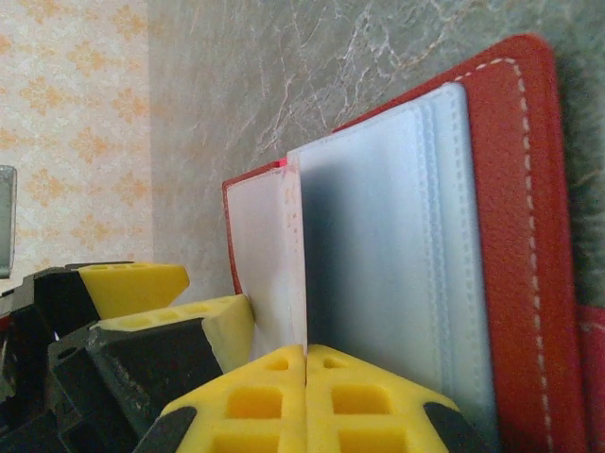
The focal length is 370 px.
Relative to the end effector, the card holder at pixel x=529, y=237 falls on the right.
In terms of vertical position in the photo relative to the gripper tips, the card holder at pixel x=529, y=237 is further up.
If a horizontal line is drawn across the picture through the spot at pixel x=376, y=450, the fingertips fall above it.
